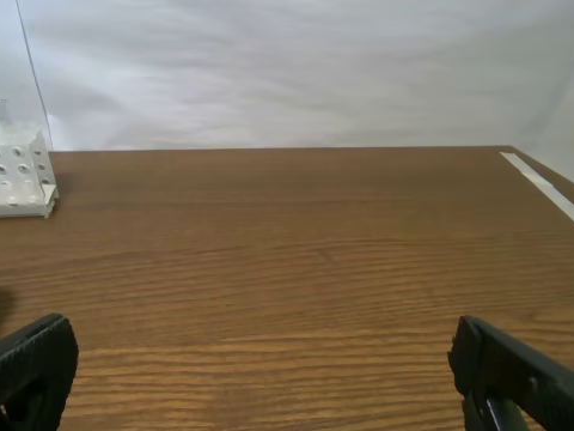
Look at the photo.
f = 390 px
Pixel (x=398, y=120) appears at a camera distance of 655mm.
Taking pixel (x=81, y=378) as the reference, pixel (x=200, y=91) is farther away by 300mm.
Looking at pixel (x=158, y=266) and pixel (x=190, y=343), what sits nearer the lens is pixel (x=190, y=343).
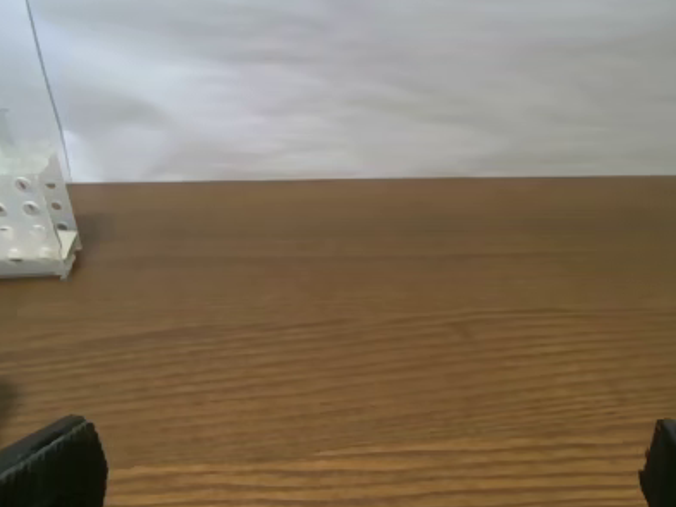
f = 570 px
Pixel (x=343, y=107) appears at a camera distance of 596mm.
Taking pixel (x=167, y=427) as the reference, pixel (x=310, y=97) is farther away by 263mm.
